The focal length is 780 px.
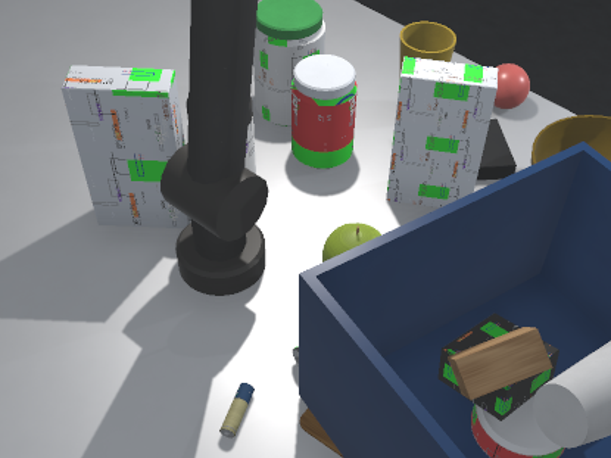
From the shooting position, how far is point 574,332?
760 millimetres

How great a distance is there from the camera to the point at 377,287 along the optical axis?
2.132 feet

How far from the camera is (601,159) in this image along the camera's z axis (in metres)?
0.685

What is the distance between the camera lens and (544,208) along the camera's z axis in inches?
28.49

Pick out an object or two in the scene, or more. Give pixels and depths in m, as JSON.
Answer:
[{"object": "box", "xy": [125, 140], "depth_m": 0.776}, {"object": "battery", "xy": [237, 410], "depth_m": 0.688}, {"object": "jar", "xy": [283, 50], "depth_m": 0.903}]

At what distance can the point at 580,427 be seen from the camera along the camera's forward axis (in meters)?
0.525

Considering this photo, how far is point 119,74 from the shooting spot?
751 mm

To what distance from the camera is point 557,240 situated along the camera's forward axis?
2.527 feet
